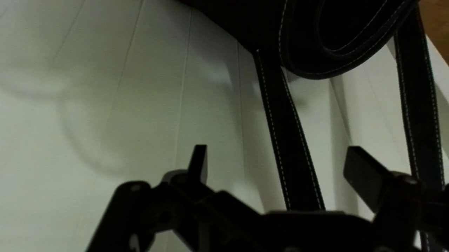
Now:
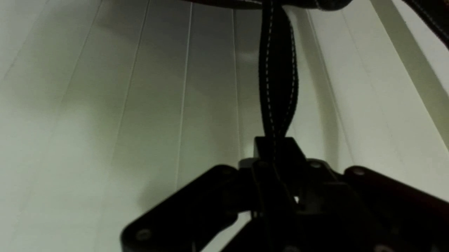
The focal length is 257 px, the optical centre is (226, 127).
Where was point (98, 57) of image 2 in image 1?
[96, 22]
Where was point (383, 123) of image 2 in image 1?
[380, 113]
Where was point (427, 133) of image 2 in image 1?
hidden
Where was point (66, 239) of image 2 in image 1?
[54, 204]
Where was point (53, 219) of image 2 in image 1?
[40, 181]
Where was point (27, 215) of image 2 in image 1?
[9, 175]
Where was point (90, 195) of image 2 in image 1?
[83, 159]
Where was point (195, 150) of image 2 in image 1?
[198, 122]
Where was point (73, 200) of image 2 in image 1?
[63, 163]
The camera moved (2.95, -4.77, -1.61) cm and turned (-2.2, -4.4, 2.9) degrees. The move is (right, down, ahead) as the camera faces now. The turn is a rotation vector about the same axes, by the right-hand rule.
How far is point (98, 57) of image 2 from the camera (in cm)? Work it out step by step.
In image 1: (96, 22)
Lens distortion: small
With the camera's turn undone = (96, 22) rotated by (2.2, 4.4, -2.9) degrees = (113, 20)
Shift in y = 20 - 57 = -37 px
Pixels from centre = 20 - 127 = -107 px
Depth = (focal length * move down - pixels from centre * move ahead) / shift = (257 * (-4.77) - (-107) * (-1.61)) / (-37) = (-1225.89 - 172.27) / (-37) = -1398.16 / (-37) = 37.8 cm
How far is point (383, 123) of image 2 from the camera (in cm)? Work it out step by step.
In image 1: (380, 113)
Lens distortion: small
With the camera's turn undone = (380, 113) rotated by (2.2, 4.4, -2.9) degrees = (408, 93)
Shift in y = 93 - 123 = -30 px
Pixels from centre = 93 - 127 = -34 px
Depth = (focal length * move down - pixels from centre * move ahead) / shift = (257 * (-4.77) - (-34) * (-1.61)) / (-30) = (-1225.89 - 54.74) / (-30) = -1280.63 / (-30) = 42.7 cm
